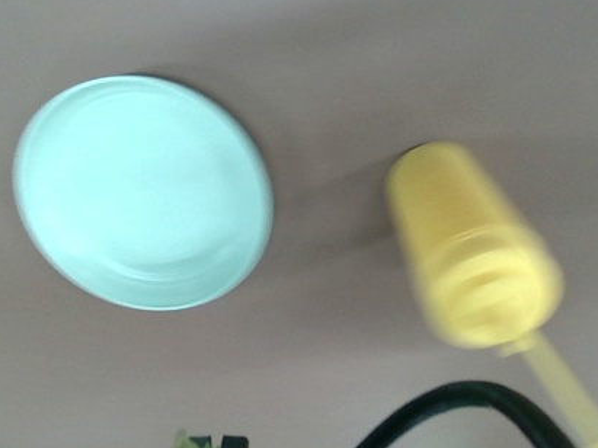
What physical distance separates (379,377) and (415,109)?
25.8 cm

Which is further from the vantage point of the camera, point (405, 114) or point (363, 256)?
point (363, 256)

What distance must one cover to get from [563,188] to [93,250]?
15.05 inches

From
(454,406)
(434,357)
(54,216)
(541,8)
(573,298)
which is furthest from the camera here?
(434,357)

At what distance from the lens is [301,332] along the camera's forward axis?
51.8cm

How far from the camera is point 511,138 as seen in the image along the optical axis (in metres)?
0.43

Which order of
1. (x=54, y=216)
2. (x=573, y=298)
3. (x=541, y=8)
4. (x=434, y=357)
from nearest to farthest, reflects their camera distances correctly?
(x=541, y=8)
(x=54, y=216)
(x=573, y=298)
(x=434, y=357)

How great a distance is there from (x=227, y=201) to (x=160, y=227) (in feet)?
0.21

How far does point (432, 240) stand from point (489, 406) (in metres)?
0.18

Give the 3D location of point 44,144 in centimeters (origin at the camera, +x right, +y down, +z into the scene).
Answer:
(-19.6, -6.1, 42.4)

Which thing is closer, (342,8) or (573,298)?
(342,8)

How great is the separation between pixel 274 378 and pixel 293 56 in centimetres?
30.4

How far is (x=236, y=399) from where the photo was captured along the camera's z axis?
1.836 feet

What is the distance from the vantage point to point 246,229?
45.8cm

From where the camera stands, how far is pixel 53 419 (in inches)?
22.91

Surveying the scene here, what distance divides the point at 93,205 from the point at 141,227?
43mm

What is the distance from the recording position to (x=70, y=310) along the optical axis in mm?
514

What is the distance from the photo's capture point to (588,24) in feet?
1.29

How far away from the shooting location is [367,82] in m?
0.41

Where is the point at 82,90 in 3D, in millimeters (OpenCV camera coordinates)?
(-157, -96, 404)

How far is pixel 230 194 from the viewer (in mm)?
450

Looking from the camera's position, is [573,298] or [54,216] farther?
[573,298]

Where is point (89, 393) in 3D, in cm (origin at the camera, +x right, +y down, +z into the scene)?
(-21.9, 17.7, 56.2)
